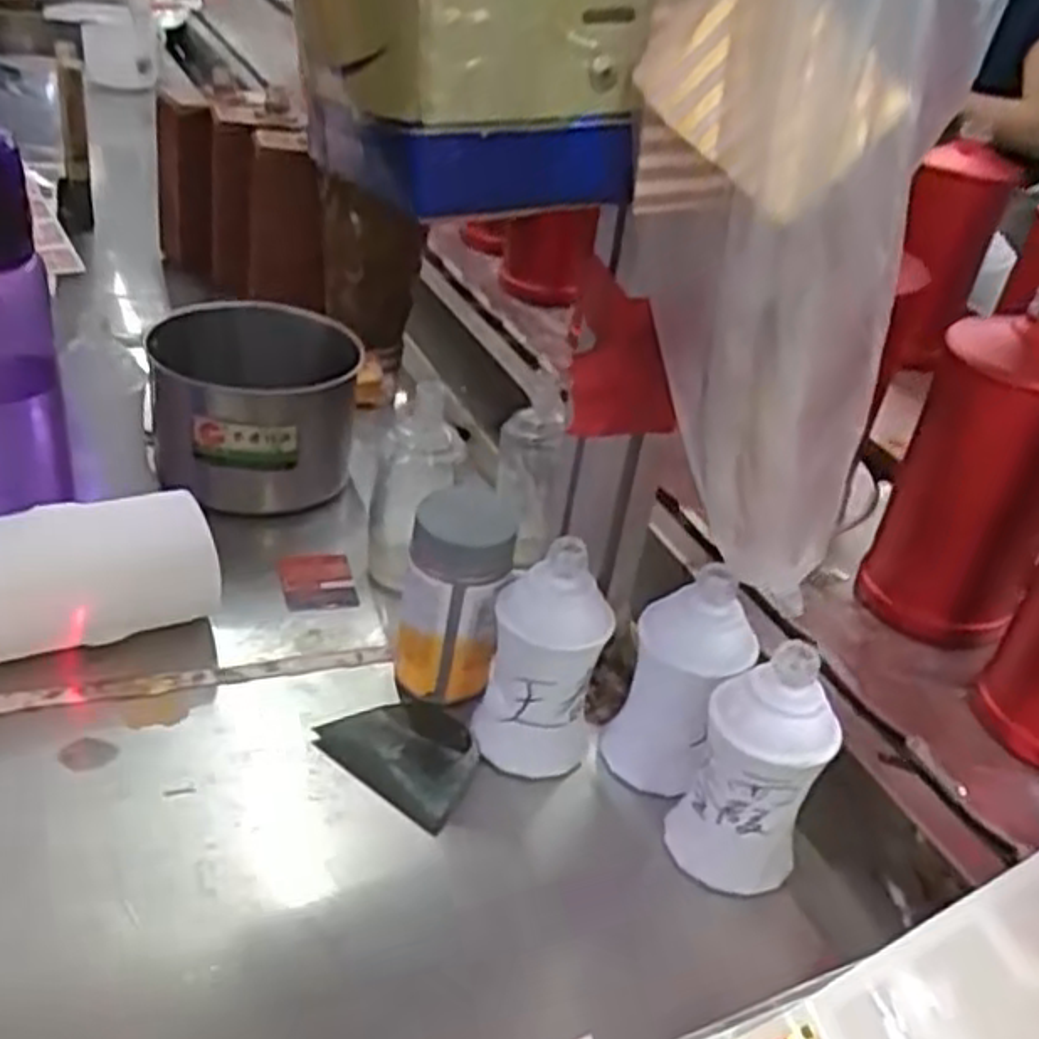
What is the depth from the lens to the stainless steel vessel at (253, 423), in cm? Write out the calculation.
Edge pixels: (146, 357), (363, 357)
Real size across the view ≈ 14.6 cm
Size in pixels = 363 - 146 = 217 px
Focal length ≈ 1040 px
Distance from the camera = focal length * real size / size in pixels = 1040 * 14.6 / 217 = 70.0 cm
